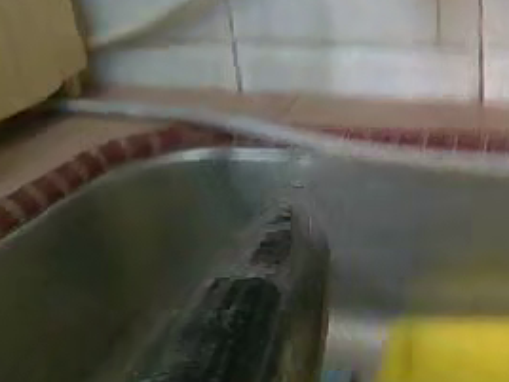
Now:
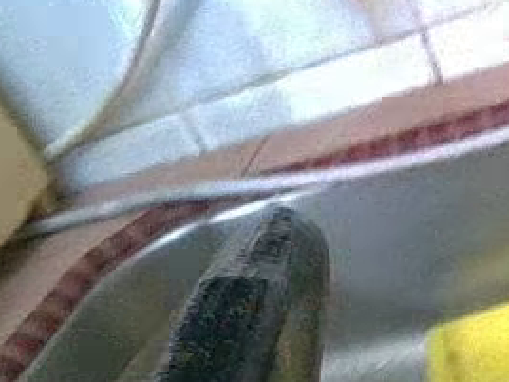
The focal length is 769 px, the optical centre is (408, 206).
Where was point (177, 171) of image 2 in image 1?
[210, 99]
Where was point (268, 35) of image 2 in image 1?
[340, 4]
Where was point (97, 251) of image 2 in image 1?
[114, 145]
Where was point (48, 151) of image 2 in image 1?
[93, 39]
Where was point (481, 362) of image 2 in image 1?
[433, 364]
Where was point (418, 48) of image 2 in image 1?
[471, 62]
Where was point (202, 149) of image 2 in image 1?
[239, 86]
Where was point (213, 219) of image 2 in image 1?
[233, 153]
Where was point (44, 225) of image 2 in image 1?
[69, 105]
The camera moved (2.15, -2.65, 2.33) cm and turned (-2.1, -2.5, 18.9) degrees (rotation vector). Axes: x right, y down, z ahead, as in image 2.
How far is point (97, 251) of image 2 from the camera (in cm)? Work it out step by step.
Match in image 1: (114, 145)
Lens distortion: small
With the camera's turn undone = (114, 145) rotated by (2.1, 2.5, -18.9) degrees = (143, 210)
Disparity in x = 143 - 97 = 46 px
Pixels from centre = 143 - 408 = -265 px
Depth = (focal length × move right - pixels from centre × move ahead) / disparity = (769 × 2.15 - (-265) × 2.33) / 46 = (1653.35 - (-617.45)) / 46 = 2270.8 / 46 = 49.4 cm
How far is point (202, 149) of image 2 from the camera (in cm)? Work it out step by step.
Match in image 1: (239, 86)
Lens distortion: small
With the camera's turn undone = (239, 86) rotated by (2.1, 2.5, -18.9) degrees = (238, 114)
Disparity in x = 238 - 202 = 36 px
Pixels from centre = 238 - 408 = -170 px
Depth = (focal length × move right - pixels from centre × move ahead) / disparity = (769 × 2.15 - (-170) × 2.33) / 36 = (1653.35 - (-396.1)) / 36 = 2049.45 / 36 = 56.9 cm
